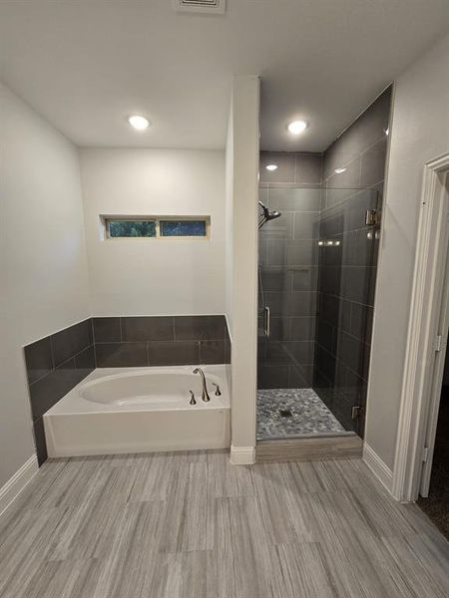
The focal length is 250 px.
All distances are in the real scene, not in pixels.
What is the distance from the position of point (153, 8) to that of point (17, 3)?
0.57 meters

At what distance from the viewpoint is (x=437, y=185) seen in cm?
128

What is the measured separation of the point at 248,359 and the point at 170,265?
143 centimetres

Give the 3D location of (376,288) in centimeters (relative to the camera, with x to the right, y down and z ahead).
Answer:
(105, -7, 171)

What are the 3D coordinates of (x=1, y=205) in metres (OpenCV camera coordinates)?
(-1.39, -0.58, 1.54)

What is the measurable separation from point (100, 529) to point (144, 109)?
2706mm

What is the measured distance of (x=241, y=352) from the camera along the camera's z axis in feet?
5.59

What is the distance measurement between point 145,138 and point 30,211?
3.83ft

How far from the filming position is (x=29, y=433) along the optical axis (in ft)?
5.66

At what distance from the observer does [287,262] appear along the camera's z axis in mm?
2604

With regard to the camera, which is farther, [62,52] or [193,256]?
[193,256]

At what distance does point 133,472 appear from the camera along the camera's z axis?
1.76 m

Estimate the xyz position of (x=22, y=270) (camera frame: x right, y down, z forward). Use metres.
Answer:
(-1.39, -0.20, 1.70)

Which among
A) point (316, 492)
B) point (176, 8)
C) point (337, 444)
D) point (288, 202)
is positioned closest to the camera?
point (176, 8)

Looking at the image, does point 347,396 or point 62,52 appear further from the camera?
point 347,396

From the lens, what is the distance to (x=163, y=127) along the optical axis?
205 centimetres

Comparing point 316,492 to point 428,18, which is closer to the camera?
point 428,18

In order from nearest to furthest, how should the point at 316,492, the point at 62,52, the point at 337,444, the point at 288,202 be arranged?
the point at 62,52, the point at 316,492, the point at 337,444, the point at 288,202

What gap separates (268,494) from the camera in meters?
1.58

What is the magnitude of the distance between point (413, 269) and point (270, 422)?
1.66 meters

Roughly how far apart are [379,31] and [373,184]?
0.81 m

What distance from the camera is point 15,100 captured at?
165 cm

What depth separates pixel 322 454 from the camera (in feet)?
6.15
